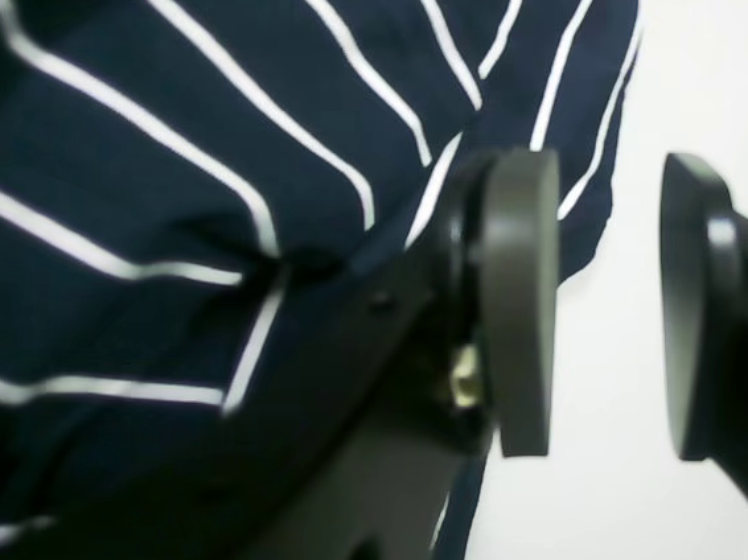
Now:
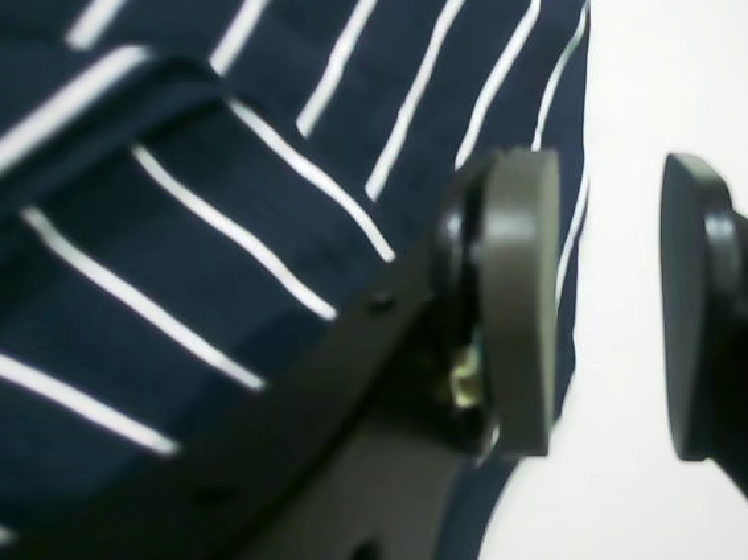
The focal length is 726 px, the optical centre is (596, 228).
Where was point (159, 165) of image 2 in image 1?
out of view
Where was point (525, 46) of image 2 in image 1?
out of view
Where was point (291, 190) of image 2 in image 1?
out of view
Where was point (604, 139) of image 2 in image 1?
out of view
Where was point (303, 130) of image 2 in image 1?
out of view
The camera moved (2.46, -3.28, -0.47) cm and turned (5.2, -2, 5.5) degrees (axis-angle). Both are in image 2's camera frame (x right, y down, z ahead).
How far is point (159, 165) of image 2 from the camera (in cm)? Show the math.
In image 1: out of view, so can't triangulate
Estimated depth ≈ 17.0 cm
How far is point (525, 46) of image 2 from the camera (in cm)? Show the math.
In image 1: out of view, so can't triangulate
Estimated depth ≈ 27.2 cm
